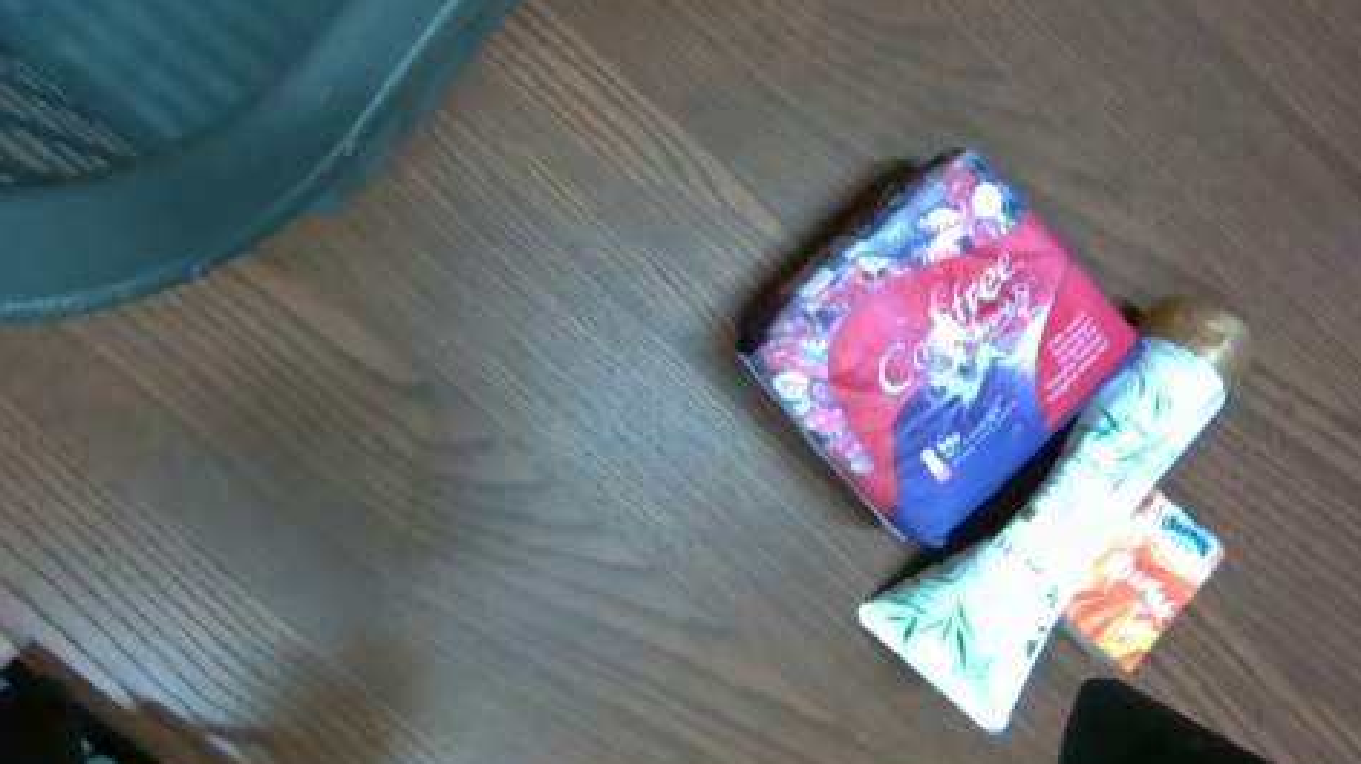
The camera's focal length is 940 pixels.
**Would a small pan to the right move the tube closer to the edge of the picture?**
no

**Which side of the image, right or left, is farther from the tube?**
left

